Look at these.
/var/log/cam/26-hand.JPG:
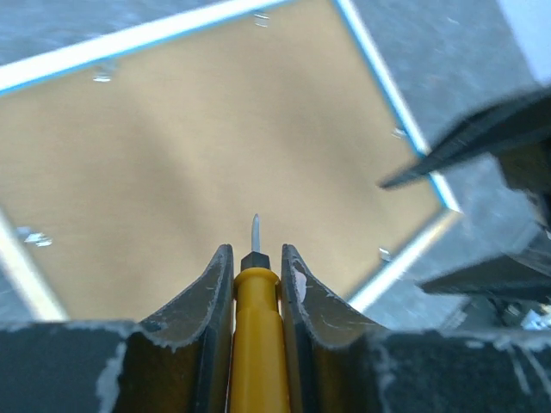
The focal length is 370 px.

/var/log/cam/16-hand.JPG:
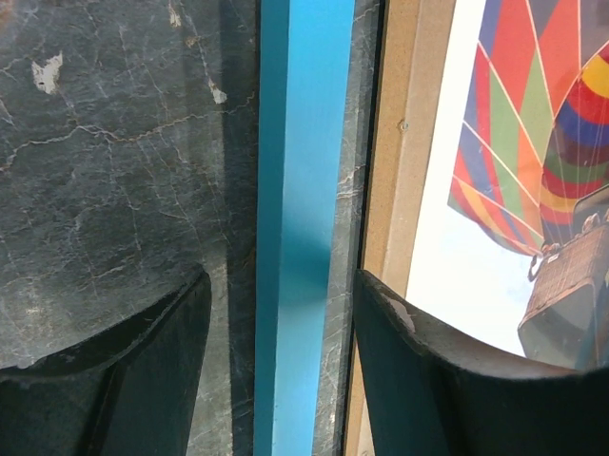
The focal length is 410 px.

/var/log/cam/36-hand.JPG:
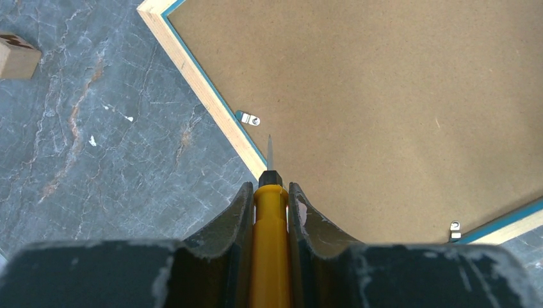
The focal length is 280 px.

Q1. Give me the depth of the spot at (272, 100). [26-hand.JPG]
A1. About 38.3 centimetres.

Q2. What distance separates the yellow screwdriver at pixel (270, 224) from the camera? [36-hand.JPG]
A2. Approximately 10.8 centimetres.

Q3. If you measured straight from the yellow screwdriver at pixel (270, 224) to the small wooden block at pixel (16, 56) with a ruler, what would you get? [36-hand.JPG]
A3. About 27.3 centimetres, straight-line.

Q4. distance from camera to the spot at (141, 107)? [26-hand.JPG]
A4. About 31.9 centimetres.

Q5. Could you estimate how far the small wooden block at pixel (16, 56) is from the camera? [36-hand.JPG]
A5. Depth: 23.2 centimetres.

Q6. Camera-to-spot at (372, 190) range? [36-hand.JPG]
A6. Its depth is about 25.0 centimetres.

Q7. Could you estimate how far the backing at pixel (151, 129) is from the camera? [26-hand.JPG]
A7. That's 32.0 centimetres.

